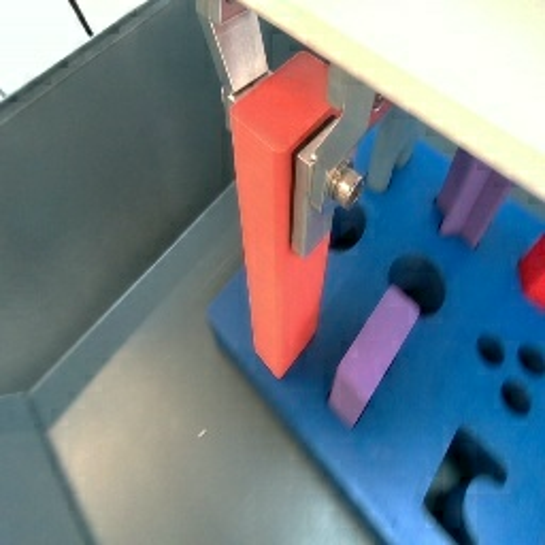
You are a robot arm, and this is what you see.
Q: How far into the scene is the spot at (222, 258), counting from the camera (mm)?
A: about 333 millimetres
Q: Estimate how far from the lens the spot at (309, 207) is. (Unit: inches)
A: about 4.8 inches
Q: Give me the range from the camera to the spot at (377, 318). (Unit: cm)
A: about 18.9 centimetres
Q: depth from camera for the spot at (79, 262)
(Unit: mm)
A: about 284 millimetres
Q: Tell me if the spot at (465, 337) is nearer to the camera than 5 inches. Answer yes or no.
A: no
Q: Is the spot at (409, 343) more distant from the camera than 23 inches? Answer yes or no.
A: no
